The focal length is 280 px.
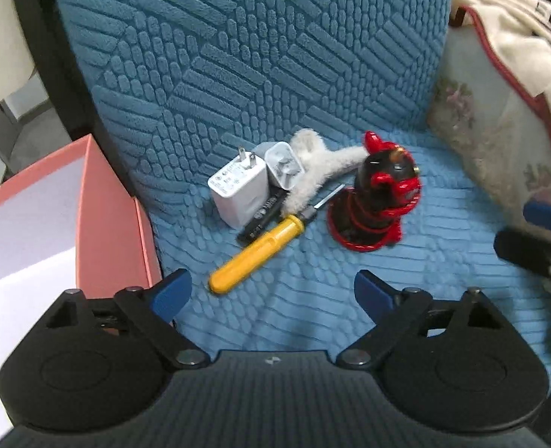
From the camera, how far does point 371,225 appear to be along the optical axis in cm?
22.8

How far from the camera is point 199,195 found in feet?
0.86

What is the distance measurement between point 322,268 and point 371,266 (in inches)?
1.73

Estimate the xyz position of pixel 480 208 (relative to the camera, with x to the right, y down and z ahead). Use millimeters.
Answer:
(232, -15, 261)

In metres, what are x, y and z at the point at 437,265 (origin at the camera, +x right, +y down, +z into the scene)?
(0.150, 0.040, 0.232)

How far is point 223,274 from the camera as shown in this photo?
22.4 centimetres

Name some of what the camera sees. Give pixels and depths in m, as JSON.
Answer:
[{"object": "yellow-handled screwdriver", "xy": [258, 248], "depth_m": 0.235}, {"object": "large white charger", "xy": [239, 190], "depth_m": 0.230}, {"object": "blue quilted seat", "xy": [312, 280], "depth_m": 0.234}, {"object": "floral cushion", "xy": [474, 122], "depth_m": 0.258}, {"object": "red-and-black lion figurine", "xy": [380, 201], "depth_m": 0.204}, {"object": "black bar", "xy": [263, 216], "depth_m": 0.258}]

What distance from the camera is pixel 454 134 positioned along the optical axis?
0.29m

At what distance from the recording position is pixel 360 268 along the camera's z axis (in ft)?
0.78

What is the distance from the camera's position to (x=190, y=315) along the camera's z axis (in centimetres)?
22.0

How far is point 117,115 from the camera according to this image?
0.582ft

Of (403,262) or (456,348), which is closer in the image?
(456,348)

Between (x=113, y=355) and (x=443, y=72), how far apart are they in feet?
1.29

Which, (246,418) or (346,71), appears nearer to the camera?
(246,418)

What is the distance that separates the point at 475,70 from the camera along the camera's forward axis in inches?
8.93

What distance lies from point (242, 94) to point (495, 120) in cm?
27.3

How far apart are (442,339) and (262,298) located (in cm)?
17.6

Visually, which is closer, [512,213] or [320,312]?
[320,312]
